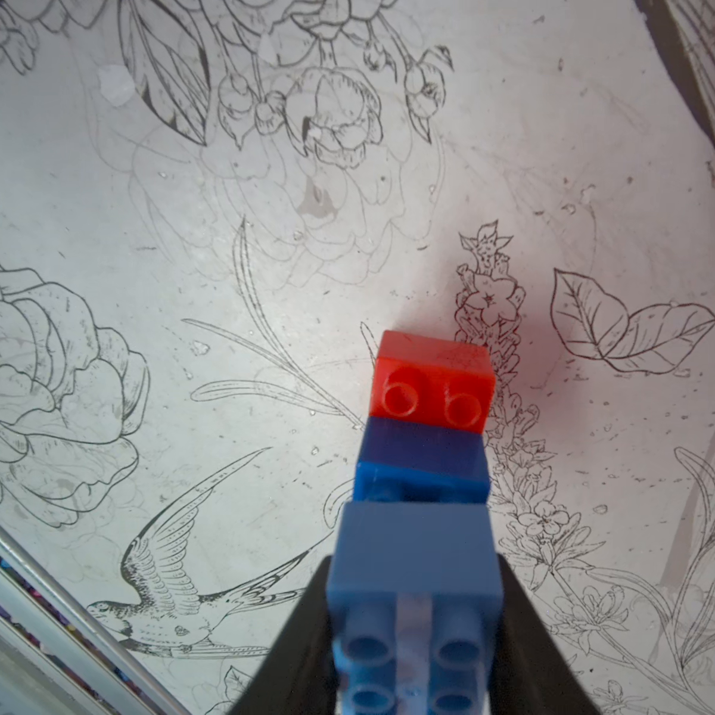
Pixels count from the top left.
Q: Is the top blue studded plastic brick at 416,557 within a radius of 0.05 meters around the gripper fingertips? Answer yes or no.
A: yes
